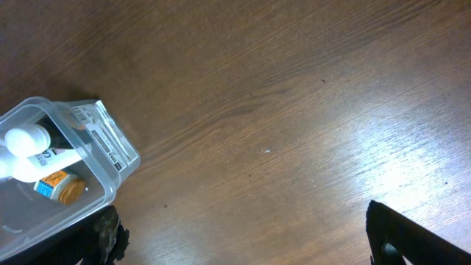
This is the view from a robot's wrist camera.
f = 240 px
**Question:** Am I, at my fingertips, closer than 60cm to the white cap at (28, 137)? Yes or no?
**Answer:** yes

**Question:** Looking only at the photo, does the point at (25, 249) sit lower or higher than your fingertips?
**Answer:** lower

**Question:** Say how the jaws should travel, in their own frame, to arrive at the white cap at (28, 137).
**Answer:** 19.6cm to the left, 2.7cm down, 12.9cm forward

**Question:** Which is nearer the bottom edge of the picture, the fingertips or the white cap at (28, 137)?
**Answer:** the fingertips

